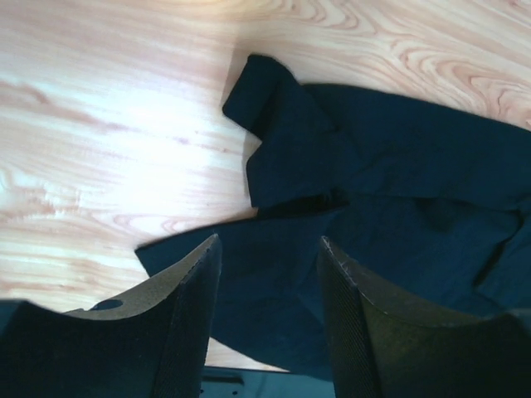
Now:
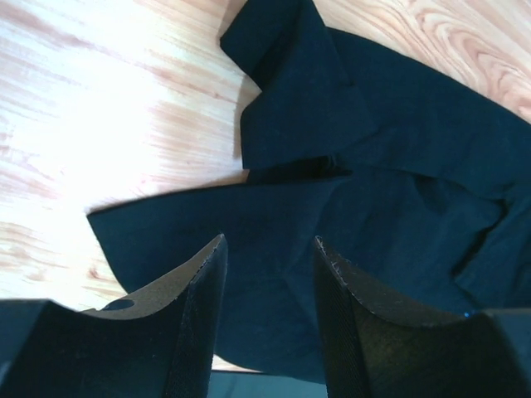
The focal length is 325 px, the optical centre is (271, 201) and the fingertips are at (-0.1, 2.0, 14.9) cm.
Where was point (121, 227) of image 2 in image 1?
[160, 258]
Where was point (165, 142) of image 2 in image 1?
[188, 190]
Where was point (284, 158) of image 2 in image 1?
[284, 197]
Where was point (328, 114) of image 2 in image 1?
[318, 157]
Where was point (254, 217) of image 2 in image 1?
[264, 246]
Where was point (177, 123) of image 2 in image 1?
[196, 175]
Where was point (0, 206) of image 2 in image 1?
[76, 248]
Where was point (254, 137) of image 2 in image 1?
[258, 182]
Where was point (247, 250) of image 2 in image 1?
[261, 273]
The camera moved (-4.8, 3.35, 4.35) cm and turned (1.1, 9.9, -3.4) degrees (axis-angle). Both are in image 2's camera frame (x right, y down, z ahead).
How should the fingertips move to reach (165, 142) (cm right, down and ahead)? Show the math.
Match in image 1: (188, 190)
Lens distortion: small
Without the rotation = (188, 190) rotated by (-1.1, -9.9, 3.4) degrees = (126, 189)
Parallax in y = 189 - 142 = 47 px
Pixels from centre = 189 - 201 = -12 px
Depth = (focal length · move down - pixels from centre · move ahead) / parallax = (325 · 3.35 - (-12) · 4.35) / 47 = (1088.75 - (-52.2)) / 47 = 1140.95 / 47 = 24.3 cm
Right of the camera = (x - centre x) · depth / focal length = (165 - 271) · 24.3 / 325 = -7.9 cm
Down from the camera = (y - centre y) · depth / focal length = (142 - 201) · 24.3 / 325 = -4.4 cm
Offset = (right, down, depth) - fingertips = (-7.9, -4.4, 24.3) - (-0.1, 2.0, 14.9) = (-7.8, -6.4, 9.4) cm
If I closed now, would that point be between the fingertips? no
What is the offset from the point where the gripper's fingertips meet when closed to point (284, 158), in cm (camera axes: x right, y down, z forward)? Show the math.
Match in image 1: (284, 197)
Lens distortion: small
Without the rotation = (284, 197) rotated by (-1.1, -9.9, 3.4) degrees = (228, 202)
Parallax in x = 228 - 284 = -56 px
Pixels from centre = 228 - 271 = -43 px
Depth = (focal length · move right - pixels from centre · move ahead) / parallax = (325 · (-4.8) - (-43) · 4.35) / (-56) = (-1560 - (-187.05)) / (-56) = -1372.95 / (-56) = 24.5 cm
Right of the camera = (x - centre x) · depth / focal length = (284 - 271) · 24.5 / 325 = 1.0 cm
Down from the camera = (y - centre y) · depth / focal length = (158 - 201) · 24.5 / 325 = -3.2 cm
Offset = (right, down, depth) - fingertips = (1.0, -3.2, 24.5) - (-0.1, 2.0, 14.9) = (1.1, -5.2, 9.6) cm
If I closed now, would that point be between the fingertips? no
